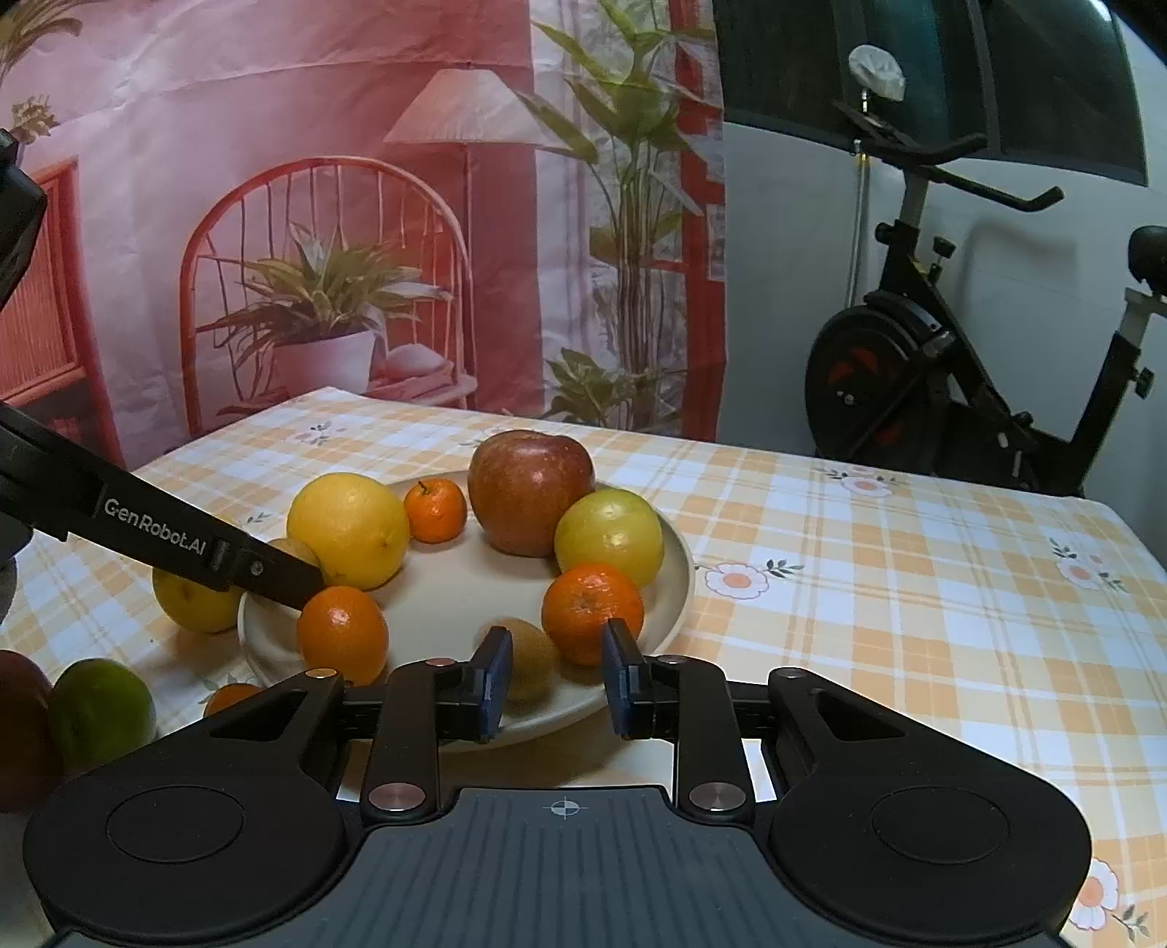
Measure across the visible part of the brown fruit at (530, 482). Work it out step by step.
Actual size ≈ 5.9 cm
Opposite edges: (518, 555), (539, 433)
Apparent size = sqrt((539 - 518)^2 + (555 - 433)^2) = 124 px
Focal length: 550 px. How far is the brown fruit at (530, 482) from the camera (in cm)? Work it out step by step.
Distance = focal length * actual size / apparent size = 550 * 5.9 / 124 = 26.2 cm
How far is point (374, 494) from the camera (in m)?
0.23
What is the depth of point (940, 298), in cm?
88.3
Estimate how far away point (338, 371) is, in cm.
68.0
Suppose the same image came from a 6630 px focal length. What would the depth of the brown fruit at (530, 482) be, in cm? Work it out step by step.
Distance = focal length * actual size / apparent size = 6630 * 5.9 / 124 = 315.5 cm
